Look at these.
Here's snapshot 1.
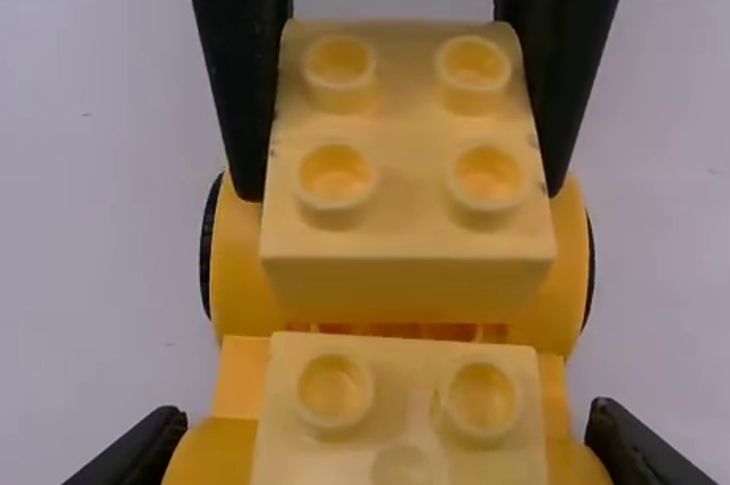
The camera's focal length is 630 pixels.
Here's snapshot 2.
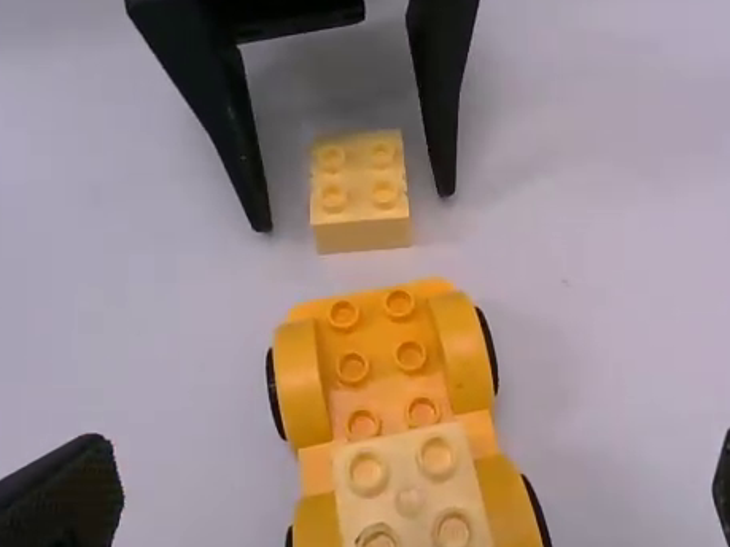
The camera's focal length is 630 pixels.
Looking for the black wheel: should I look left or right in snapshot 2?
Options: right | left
right
